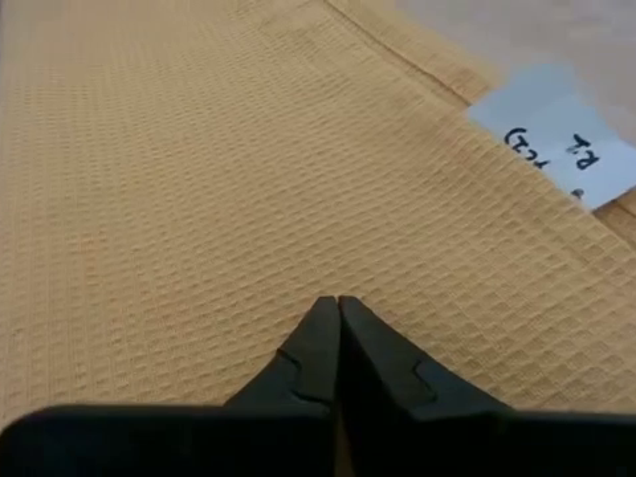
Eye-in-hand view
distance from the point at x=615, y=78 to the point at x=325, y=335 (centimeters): 14.6
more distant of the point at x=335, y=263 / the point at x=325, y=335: point at x=335, y=263
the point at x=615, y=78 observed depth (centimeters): 15.4
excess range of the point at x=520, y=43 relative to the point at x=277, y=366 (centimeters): 10.3
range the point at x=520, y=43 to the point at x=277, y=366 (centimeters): 16.6
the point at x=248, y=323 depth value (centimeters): 12.0
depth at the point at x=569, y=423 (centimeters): 3.6
